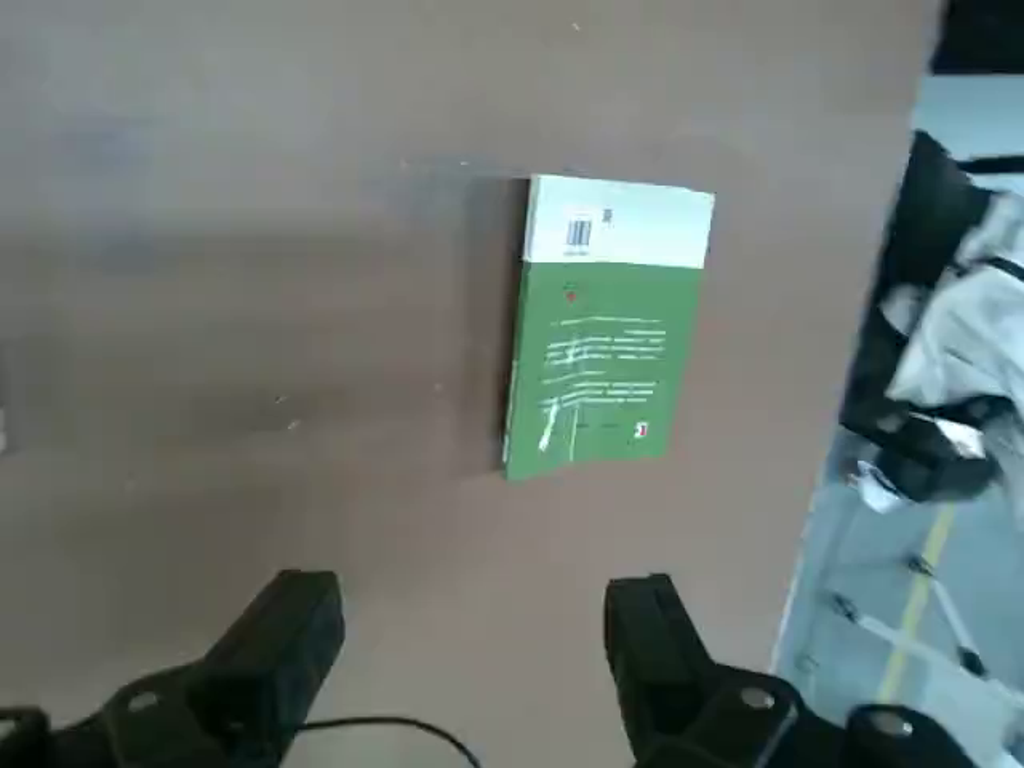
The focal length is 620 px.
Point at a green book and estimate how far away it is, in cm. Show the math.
Position in the image: (613, 248)
Edge pixels: (594, 460), (623, 183)
Size in pixels = √((623 − 594)² + (460 − 183)²) = 279 px
True size ≈ 23.5 cm
Distance = focal length × true size ÷ size in pixels = 620 × 23.5 ÷ 279 = 52.2 cm
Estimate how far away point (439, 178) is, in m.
0.433
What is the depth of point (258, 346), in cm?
41.3
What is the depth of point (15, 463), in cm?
37.0
